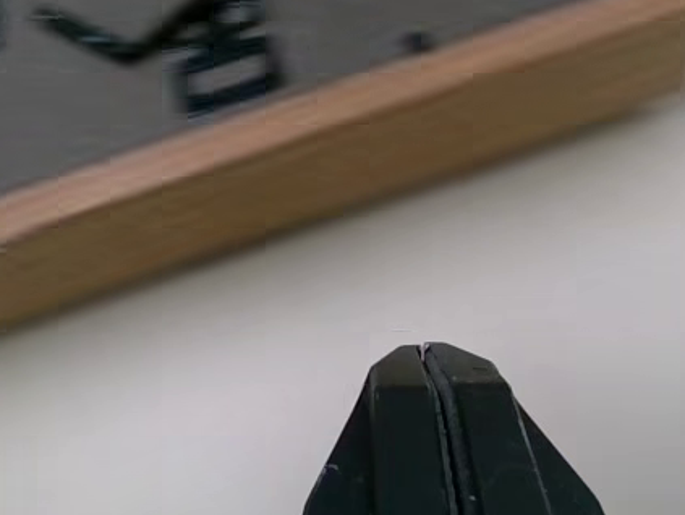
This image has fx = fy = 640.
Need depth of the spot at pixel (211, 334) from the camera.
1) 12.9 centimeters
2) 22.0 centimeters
1

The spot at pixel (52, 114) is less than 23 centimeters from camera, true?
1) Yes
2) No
1

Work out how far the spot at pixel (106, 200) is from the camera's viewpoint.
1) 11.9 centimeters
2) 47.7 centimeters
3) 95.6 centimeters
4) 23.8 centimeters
1

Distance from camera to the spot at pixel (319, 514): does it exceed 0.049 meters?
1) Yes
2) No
1

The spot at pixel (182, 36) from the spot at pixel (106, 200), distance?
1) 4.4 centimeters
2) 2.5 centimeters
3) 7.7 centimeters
1

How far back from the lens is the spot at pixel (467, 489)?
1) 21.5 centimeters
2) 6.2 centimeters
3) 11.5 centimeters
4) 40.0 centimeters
2

